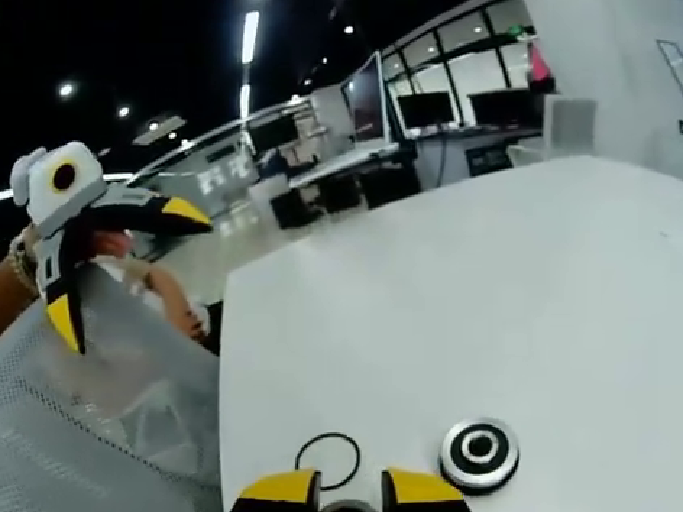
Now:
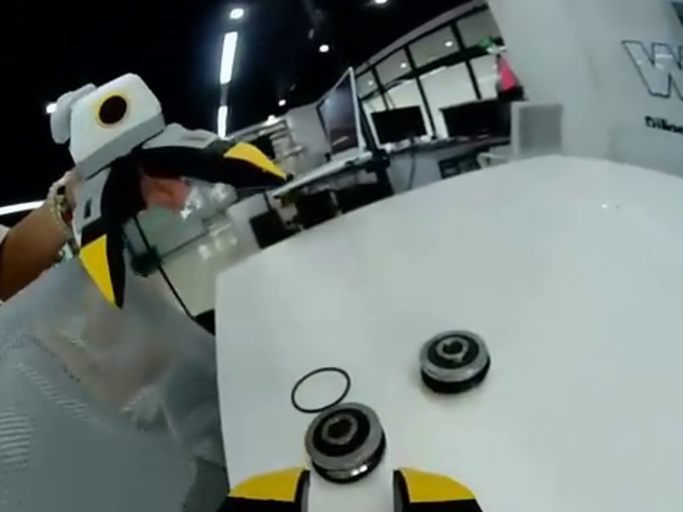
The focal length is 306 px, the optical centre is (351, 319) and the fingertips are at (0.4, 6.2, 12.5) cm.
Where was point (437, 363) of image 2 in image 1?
[461, 464]
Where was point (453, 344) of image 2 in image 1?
[480, 441]
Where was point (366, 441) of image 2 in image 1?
out of view
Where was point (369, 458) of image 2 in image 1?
out of view
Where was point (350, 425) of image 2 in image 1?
out of view
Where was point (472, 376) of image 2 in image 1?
[500, 480]
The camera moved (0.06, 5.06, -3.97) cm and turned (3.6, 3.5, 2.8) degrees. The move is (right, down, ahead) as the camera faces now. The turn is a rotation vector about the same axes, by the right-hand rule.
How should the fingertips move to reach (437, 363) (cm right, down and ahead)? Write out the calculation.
Same point in image 1: (461, 464)
Lens distortion: too large to triangulate
Depth by eye ≈ 17.0 cm
Right of the camera ≈ 5.0 cm
Down from the camera ≈ 2.6 cm
From the fingertips = (right, down, depth) - fingertips = (5.0, 2.6, 17.0) - (0.4, 6.2, 12.5) = (4.6, -3.6, 4.5) cm
Between the fingers? no
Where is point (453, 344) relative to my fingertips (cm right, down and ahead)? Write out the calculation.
Same point in image 1: (480, 441)
Lens distortion: too large to triangulate
Depth by eye ≈ 17.7 cm
Right of the camera ≈ 6.2 cm
Down from the camera ≈ 1.5 cm
From the fingertips = (right, down, depth) - fingertips = (6.2, 1.5, 17.7) - (0.4, 6.2, 12.5) = (5.8, -4.7, 5.2) cm
Between the fingers? no
